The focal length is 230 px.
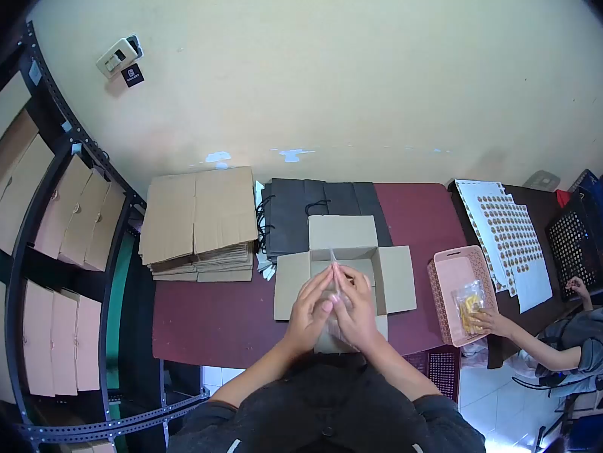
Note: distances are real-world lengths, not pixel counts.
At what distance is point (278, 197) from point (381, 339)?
1.980ft

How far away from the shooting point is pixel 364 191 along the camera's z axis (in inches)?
34.07

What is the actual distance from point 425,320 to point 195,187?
876mm

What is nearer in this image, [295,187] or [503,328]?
[503,328]

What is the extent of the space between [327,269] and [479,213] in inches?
31.88

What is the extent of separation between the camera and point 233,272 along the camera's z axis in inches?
28.10

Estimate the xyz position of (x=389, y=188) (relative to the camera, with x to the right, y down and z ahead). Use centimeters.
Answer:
(35.9, -15.6, 89.2)

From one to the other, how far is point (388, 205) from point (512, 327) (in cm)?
64.3

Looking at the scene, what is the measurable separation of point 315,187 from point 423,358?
3.998ft

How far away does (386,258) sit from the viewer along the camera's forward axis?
2.039 ft

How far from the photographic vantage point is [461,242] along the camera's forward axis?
728 millimetres

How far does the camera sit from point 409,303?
1.879ft

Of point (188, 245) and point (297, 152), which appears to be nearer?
point (188, 245)

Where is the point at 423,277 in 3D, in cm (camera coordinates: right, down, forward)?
(41.0, 17.3, 69.2)

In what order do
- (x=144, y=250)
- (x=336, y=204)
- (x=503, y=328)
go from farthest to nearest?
(x=336, y=204) → (x=144, y=250) → (x=503, y=328)

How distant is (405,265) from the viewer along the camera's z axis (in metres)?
0.618

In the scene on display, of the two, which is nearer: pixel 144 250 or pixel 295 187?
pixel 144 250

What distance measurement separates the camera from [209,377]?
1.182 m

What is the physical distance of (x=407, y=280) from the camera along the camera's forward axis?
23.61 inches

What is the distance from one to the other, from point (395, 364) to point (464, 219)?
2.445ft

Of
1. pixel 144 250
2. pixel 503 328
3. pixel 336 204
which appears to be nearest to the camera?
pixel 503 328

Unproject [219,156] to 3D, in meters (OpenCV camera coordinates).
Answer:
(-0.283, -0.239, 0.732)

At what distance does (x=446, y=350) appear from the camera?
3.443 ft
